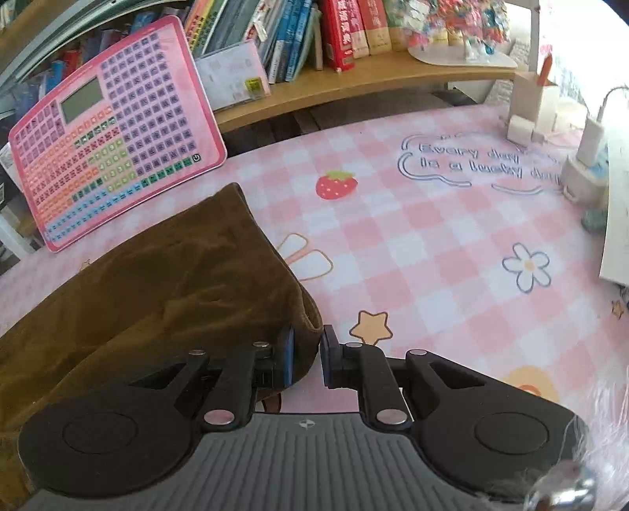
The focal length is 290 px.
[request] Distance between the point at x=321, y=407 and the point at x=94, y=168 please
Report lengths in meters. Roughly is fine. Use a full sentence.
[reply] Going straight from the point at x=321, y=407 to the point at x=94, y=168 covers 0.37 meters.
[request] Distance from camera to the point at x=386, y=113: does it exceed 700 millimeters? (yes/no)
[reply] no
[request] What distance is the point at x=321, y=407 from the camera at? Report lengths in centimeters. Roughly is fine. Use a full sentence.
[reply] Along the camera's viewing axis, the point at x=321, y=407 is 15 centimeters out.
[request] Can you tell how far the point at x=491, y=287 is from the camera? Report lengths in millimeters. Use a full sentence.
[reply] The z-distance from the camera to the point at x=491, y=287 is 167 millimeters.
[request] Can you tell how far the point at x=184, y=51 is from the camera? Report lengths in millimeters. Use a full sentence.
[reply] Relative to the camera, the point at x=184, y=51 sits at a depth of 256 millimeters.
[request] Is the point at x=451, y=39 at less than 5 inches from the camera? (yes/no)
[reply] no
